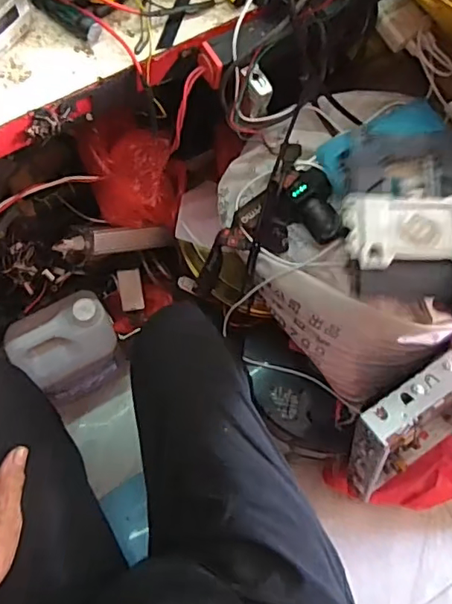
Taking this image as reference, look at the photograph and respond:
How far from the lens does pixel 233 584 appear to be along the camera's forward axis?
0.517 metres

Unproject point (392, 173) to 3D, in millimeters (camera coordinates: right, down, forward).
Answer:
(171, -138, 563)

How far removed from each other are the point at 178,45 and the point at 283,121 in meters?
0.179

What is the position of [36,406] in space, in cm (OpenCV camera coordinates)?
(-20.6, 10.8, 57.1)

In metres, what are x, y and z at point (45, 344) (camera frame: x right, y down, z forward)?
(-0.300, 0.065, 0.861)

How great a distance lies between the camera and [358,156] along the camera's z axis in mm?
545

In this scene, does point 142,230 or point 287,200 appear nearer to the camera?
point 287,200

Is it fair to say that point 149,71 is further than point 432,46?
No

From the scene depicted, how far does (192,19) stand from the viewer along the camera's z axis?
56.9 centimetres

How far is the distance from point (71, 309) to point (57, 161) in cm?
25.0

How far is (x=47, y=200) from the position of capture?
827 mm

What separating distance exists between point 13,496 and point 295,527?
0.891ft

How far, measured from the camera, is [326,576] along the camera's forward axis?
1.785 ft

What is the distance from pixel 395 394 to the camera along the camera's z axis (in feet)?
2.182

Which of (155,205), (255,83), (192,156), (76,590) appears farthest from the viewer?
(192,156)

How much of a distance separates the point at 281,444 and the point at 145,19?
0.658m

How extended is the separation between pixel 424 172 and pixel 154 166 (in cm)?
38.5

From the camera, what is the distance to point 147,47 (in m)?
0.548

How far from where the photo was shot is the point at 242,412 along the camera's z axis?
0.583 m

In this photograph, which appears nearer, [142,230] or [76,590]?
[76,590]

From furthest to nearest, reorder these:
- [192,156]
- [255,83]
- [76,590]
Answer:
[192,156], [255,83], [76,590]

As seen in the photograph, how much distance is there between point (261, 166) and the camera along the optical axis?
0.686m

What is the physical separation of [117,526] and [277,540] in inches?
9.28
